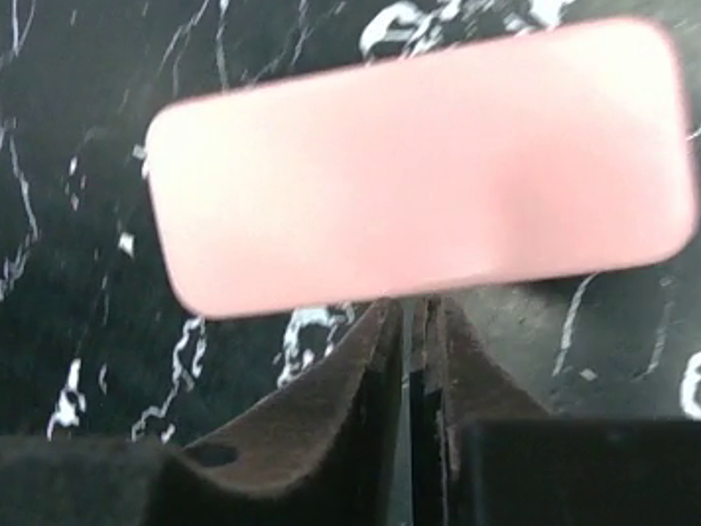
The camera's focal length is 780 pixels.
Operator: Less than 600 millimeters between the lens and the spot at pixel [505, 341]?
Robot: Yes
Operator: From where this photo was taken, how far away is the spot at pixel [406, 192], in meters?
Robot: Looks like 0.223 meters.
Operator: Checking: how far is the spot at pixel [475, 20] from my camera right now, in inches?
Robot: About 9.3 inches from the camera.
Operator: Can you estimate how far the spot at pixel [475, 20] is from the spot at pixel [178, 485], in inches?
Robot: Just about 8.6 inches.
